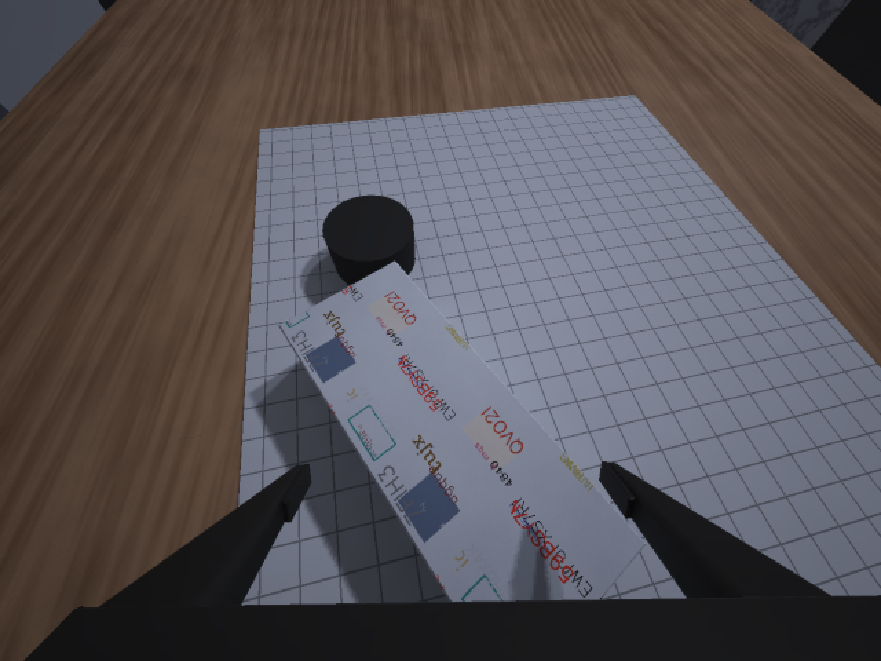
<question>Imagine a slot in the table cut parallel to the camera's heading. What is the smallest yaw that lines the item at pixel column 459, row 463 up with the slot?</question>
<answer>41°.</answer>
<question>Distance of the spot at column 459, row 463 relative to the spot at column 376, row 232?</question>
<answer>14.2 cm.</answer>
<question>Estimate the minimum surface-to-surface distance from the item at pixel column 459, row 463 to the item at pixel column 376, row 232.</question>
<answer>1.2 cm.</answer>
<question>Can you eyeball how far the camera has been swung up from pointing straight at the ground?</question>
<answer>28°.</answer>
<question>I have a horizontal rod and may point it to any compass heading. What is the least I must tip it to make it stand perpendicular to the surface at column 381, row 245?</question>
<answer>90°.</answer>
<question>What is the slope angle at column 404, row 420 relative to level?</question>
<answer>0°.</answer>
